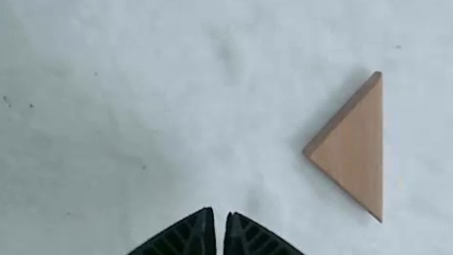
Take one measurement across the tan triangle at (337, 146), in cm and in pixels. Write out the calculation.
True size ≈ 2.4 cm
Edges: (305, 146), (382, 146)
Size in the image = 382 - 305 = 77 px
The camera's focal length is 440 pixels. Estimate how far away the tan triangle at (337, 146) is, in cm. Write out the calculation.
Depth = focal length * true size / size in the image = 440 * 2.4 / 77 = 13.7 cm
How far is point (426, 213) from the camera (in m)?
0.149
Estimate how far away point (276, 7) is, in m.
0.136
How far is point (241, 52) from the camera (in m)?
0.140
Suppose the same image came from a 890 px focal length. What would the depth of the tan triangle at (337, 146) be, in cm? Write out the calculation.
Depth = focal length * true size / size in the image = 890 * 2.4 / 77 = 27.7 cm
